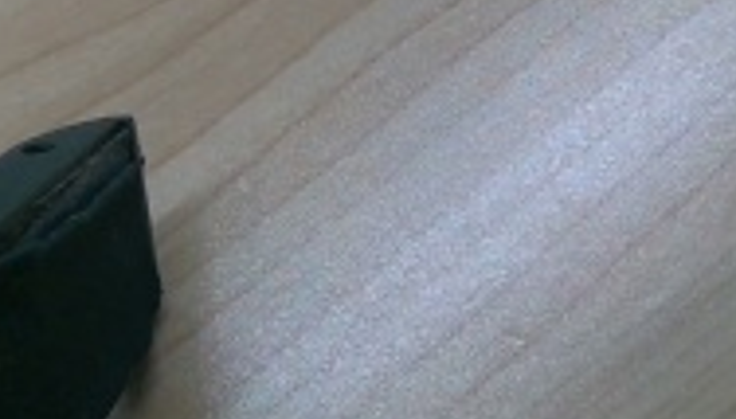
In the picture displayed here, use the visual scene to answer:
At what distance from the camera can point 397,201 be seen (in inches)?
4.19

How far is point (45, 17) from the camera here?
121 mm

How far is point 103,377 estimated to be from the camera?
85 millimetres

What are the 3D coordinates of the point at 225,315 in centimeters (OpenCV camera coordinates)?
(-1.6, 1.2, 10.4)

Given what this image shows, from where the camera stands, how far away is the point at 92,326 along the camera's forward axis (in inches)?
3.25

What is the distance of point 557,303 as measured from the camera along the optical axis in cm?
10.0

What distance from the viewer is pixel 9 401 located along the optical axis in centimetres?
7.1

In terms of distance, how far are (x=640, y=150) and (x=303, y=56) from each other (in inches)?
1.82

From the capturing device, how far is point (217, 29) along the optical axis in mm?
118

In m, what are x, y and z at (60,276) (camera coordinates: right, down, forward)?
(-0.026, 0.006, 0.077)

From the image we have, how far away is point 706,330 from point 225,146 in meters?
0.064

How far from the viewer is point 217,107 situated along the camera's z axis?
0.372 ft

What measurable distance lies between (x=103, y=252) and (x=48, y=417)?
0.051ft

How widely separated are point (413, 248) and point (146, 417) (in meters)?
0.036

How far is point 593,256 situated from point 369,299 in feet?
0.090

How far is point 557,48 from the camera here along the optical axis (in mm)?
112

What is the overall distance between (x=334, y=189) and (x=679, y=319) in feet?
0.147

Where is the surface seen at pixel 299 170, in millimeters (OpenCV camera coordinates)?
(-8, -5, 109)
